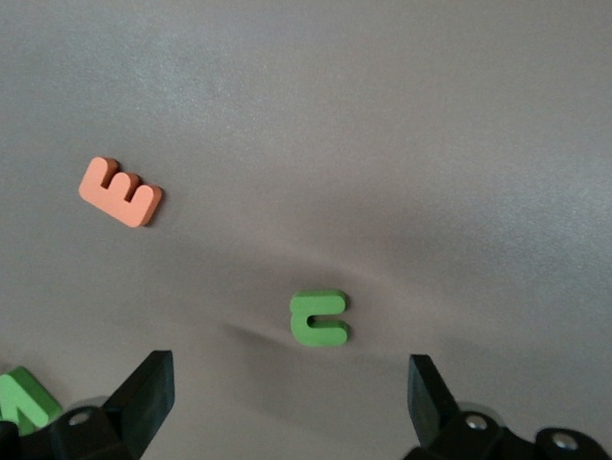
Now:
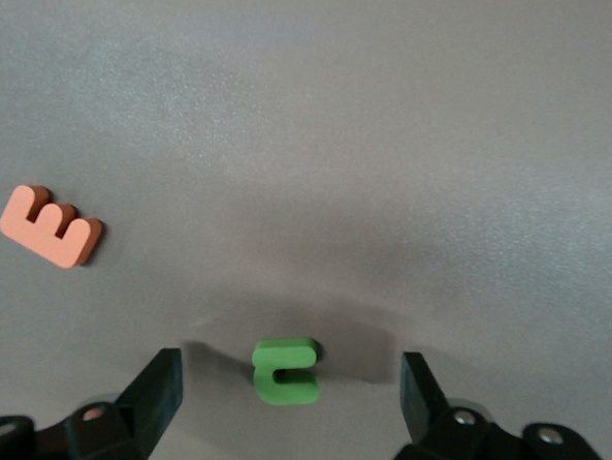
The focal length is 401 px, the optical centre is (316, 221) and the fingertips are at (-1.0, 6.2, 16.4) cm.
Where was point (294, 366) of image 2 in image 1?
[325, 313]
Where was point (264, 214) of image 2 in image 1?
[293, 192]
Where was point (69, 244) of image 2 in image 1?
[136, 207]
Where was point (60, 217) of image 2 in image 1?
[128, 184]
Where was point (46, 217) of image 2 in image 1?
[117, 184]
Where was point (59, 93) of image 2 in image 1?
[126, 78]
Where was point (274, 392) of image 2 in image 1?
[308, 335]
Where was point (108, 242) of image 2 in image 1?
[167, 206]
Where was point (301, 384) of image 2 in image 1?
[332, 328]
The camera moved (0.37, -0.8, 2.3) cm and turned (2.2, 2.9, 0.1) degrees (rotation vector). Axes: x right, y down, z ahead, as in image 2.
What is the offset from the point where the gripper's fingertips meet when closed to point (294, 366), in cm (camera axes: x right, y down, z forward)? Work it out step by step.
Match in image 1: (325, 313)
Lens distortion: small
With the camera's turn undone = (325, 313) rotated by (-2.2, -2.9, -0.1) degrees = (305, 329)
Parallax in y = 329 - 366 = -37 px
Pixels from centre = 329 - 221 = 108 px
Depth = (focal length * move down - pixels from centre * move ahead) / parallax = (401 * (-0.8) - 108 * 2.3) / (-37) = (-320.8 - 248.4) / (-37) = -569.2 / (-37) = 15.4 cm
Right of the camera = (x - centre x) * depth / focal length = (294 - 316) * 15.4 / 401 = -0.8 cm
Down from the camera = (y - centre y) * depth / focal length = (366 - 221) * 15.4 / 401 = 5.6 cm
From the fingertips = (right, down, depth) - fingertips = (-0.8, 5.6, 15.4) - (-1.0, 6.2, 16.4) = (0.2, -0.6, -1.0) cm
Is that point where the fingertips would close? yes
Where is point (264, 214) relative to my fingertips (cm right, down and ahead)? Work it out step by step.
Match in image 1: (293, 192)
Lens distortion: small
With the camera's turn undone = (293, 192) rotated by (-2.2, -2.9, -0.1) degrees = (273, 207)
Parallax in x = 273 - 264 = 9 px, too small to triangulate
Depth by eye ~ 15.1 cm
Right of the camera = (x - centre x) * depth / focal length = (264 - 316) * 15.1 / 401 = -2.0 cm
Down from the camera = (y - centre y) * depth / focal length = (214 - 221) * 15.1 / 401 = -0.3 cm
From the fingertips = (right, down, depth) - fingertips = (-2.0, -0.3, 15.1) - (-1.0, 6.2, 16.4) = (-1.0, -6.5, -1.3) cm
Is that point where the fingertips would close? no
